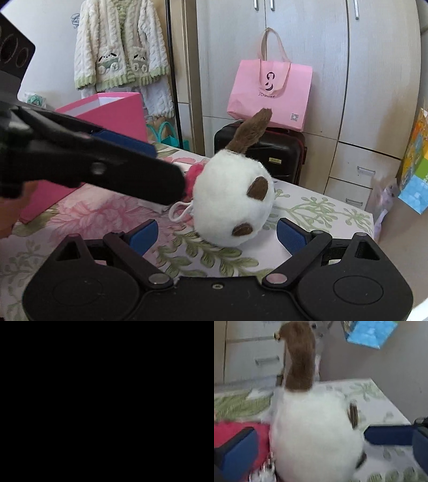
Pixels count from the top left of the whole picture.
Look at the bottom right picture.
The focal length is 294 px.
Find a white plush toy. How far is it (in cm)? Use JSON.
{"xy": [316, 443], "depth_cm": 19.2}
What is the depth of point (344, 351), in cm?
97.7
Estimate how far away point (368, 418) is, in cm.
33.0
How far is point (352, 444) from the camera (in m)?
0.205
